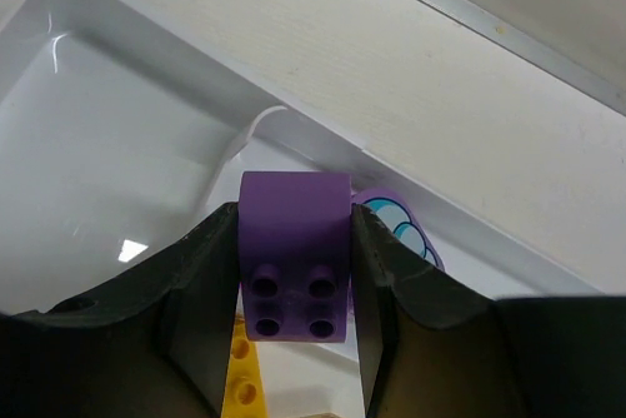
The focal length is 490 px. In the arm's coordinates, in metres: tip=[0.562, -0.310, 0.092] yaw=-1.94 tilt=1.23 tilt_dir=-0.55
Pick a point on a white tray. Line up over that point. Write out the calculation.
White tray: at (70, 105)
Spot straight below the gripper: (303, 214)
Error right in the image ≈ -0.071 m
Error up in the image ≈ 0.051 m
Image right, in the arm's axes = (cos(yaw), sin(yaw)) = (cos(-1.94), sin(-1.94)) = (-0.361, -0.933)
Image up, in the arm's axes = (-sin(yaw), cos(yaw)) = (0.933, -0.361)
Move = error right * image right + error up * image up = -0.071 * (-0.361, -0.933) + 0.051 * (0.933, -0.361) = (0.073, 0.048) m
New position = tip + move = (0.562, -0.310) + (0.073, 0.048) = (0.635, -0.262) m
Distance to move = sqrt(0.073^2 + 0.048^2) = 0.087 m
Lined up to begin with (within 0.02 m)? 0.087 >= 0.02, so no
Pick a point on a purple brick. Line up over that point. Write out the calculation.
Purple brick: at (295, 254)
Spot straight below the gripper: (303, 214)
Error right in the image ≈ -0.006 m
Error up in the image ≈ -0.013 m
Image right, in the arm's axes = (cos(yaw), sin(yaw)) = (cos(-1.94), sin(-1.94)) = (-0.361, -0.933)
Image up, in the arm's axes = (-sin(yaw), cos(yaw)) = (0.933, -0.361)
Move = error right * image right + error up * image up = -0.006 * (-0.361, -0.933) + (-0.013) * (0.933, -0.361) = (-0.010, 0.010) m
New position = tip + move = (0.562, -0.310) + (-0.010, 0.010) = (0.552, -0.300) m
Distance to move = sqrt((-0.010)^2 + 0.010^2) = 0.014 m
Lined up to begin with (within 0.02 m)? 0.014 < 0.02, so yes
